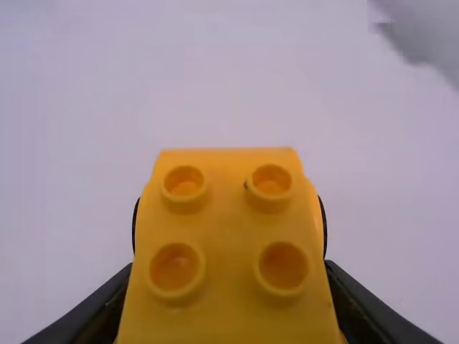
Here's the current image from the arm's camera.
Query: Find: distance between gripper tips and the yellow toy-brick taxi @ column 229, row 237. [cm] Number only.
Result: 3.9
